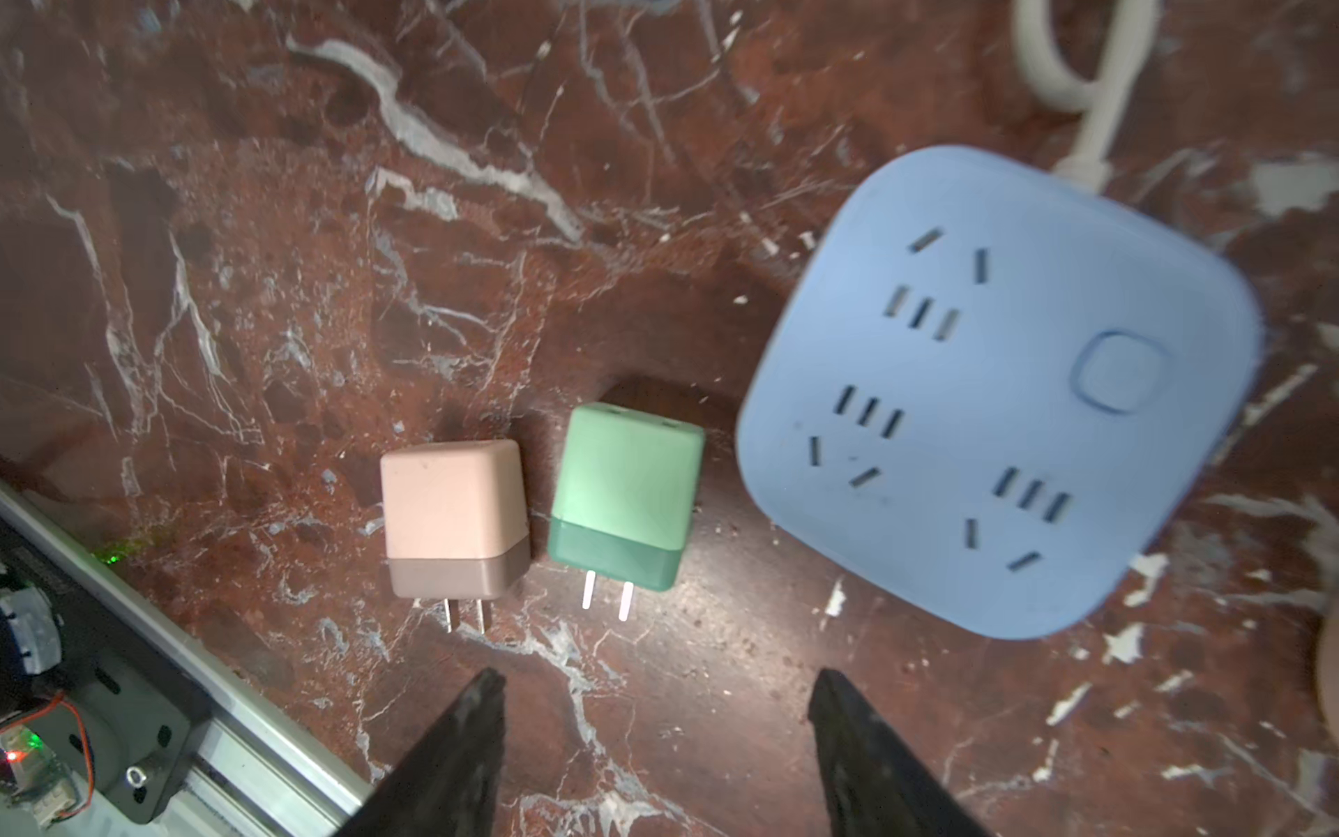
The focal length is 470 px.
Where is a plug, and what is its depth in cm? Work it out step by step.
Pixel: (630, 469)
Edge pixels: (609, 577), (642, 412)
Size in the image = √((642 - 609)² + (577 - 412)²) = 168 px
Physical size ≈ 4.7 cm
Distance from the camera = focal length · physical size / size in the image = 470 · 4.7 / 168 = 13.1 cm
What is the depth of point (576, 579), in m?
0.17
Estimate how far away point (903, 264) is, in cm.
11.3
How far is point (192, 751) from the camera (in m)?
0.21
